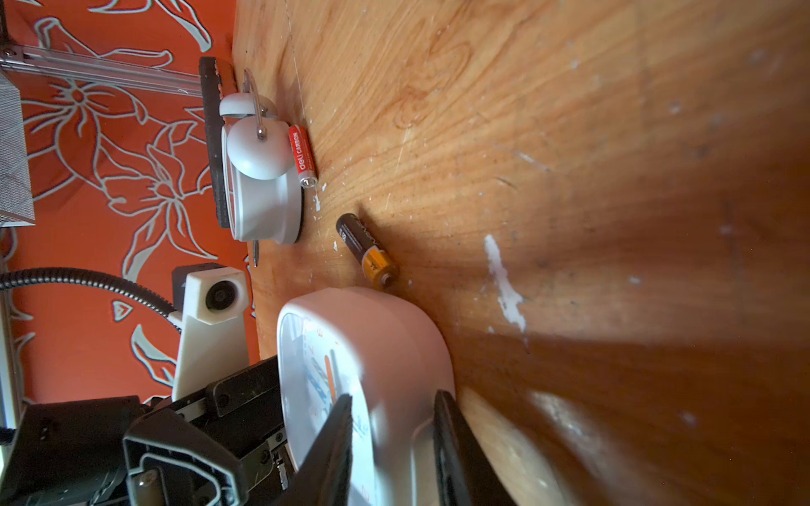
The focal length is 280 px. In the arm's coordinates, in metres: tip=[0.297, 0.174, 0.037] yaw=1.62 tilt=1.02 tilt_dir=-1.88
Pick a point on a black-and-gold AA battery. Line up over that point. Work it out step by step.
Black-and-gold AA battery: pixel (381, 269)
Where the gripper would land: (398, 408)
Error right in the picture ≈ -0.039 m
Error up in the picture ≈ 0.035 m
Picture right, in the arm's axes = (cos(yaw), sin(yaw)) = (cos(1.62), sin(1.62)) = (-0.049, 0.999)
Picture up, in the arm's axes = (-sin(yaw), cos(yaw)) = (-0.999, -0.049)
Move = error right × picture right + error up × picture up = -0.039 × (-0.049, 0.999) + 0.035 × (-0.999, -0.049) = (-0.033, -0.041) m
Target = tip + move = (0.297, 0.174) + (-0.033, -0.041) = (0.264, 0.133) m
Distance to move = √((-0.033)² + (-0.041)²) = 0.053 m
Lined up before the move (within 0.02 m)? 0.053 ≥ 0.02, so no
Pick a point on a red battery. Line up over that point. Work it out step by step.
Red battery: pixel (302, 153)
Where the gripper would land: (398, 408)
Error right in the picture ≈ -0.158 m
Error up in the picture ≈ 0.097 m
Picture right, in the arm's axes = (cos(yaw), sin(yaw)) = (cos(1.62), sin(1.62)) = (-0.049, 0.999)
Picture up, in the arm's axes = (-sin(yaw), cos(yaw)) = (-0.999, -0.049)
Move = error right × picture right + error up × picture up = -0.158 × (-0.049, 0.999) + 0.097 × (-0.999, -0.049) = (-0.089, -0.163) m
Target = tip + move = (0.297, 0.174) + (-0.089, -0.163) = (0.208, 0.011) m
Distance to move = √((-0.089)² + (-0.163)²) = 0.186 m
Lined up before the move (within 0.02 m)? 0.186 ≥ 0.02, so no
